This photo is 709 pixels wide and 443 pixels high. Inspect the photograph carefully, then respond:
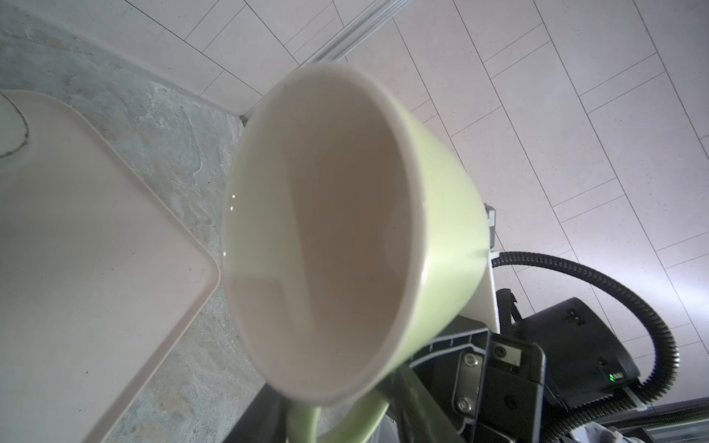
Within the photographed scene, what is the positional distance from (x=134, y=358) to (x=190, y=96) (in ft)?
1.574

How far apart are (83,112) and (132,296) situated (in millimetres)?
230

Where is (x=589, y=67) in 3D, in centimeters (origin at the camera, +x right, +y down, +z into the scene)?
(50.8, -32.4, 50.8)

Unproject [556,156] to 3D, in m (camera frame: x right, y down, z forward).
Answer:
(0.471, -0.164, 0.542)

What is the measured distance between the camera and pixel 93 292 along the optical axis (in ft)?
0.787

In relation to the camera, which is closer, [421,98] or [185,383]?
[185,383]

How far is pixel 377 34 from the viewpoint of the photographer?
603mm

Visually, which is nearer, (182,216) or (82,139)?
(82,139)

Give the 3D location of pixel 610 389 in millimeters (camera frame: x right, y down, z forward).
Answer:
(180, 95, 165)

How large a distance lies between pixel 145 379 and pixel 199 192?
0.272 meters

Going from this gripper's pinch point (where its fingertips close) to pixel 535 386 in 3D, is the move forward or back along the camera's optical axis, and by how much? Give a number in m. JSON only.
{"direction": "forward", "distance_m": 0.035}

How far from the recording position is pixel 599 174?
0.527 metres

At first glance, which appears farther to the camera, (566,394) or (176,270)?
(176,270)

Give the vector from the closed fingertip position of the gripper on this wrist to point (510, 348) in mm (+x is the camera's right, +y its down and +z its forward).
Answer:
(98, 10, 49)

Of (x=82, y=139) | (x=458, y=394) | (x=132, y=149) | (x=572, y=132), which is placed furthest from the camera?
(x=572, y=132)

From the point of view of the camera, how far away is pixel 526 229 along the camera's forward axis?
0.577 metres

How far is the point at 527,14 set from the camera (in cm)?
52.2

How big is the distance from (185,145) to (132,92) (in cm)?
9.3

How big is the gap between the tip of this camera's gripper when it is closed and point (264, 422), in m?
0.036

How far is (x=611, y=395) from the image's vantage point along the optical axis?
0.544 ft

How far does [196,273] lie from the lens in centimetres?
34.4

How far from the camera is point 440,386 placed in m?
0.137

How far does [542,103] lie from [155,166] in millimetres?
749

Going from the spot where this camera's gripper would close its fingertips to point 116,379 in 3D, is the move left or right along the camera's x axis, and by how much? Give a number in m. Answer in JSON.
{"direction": "left", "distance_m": 0.207}

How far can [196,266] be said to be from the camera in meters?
0.348

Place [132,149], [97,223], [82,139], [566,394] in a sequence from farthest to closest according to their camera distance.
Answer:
[132,149] > [82,139] > [97,223] > [566,394]

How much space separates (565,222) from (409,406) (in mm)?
684
